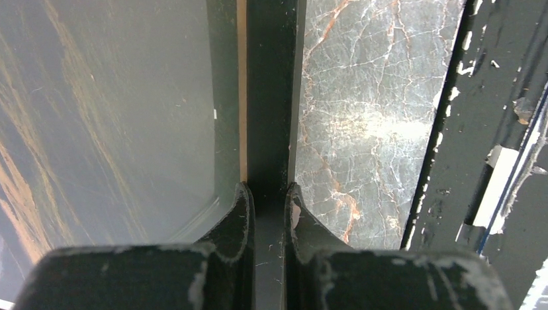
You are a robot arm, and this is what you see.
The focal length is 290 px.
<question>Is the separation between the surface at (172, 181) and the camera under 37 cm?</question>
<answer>yep</answer>
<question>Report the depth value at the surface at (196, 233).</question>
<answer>about 25.1 cm</answer>
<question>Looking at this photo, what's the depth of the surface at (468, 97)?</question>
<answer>about 19.5 cm</answer>
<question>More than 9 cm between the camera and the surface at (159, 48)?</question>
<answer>yep</answer>
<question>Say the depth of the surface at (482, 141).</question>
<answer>about 20.7 cm</answer>
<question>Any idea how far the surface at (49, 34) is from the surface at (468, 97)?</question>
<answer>about 29.0 cm</answer>
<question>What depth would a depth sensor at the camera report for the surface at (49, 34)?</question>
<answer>about 19.4 cm</answer>
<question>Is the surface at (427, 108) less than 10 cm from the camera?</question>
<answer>nope</answer>
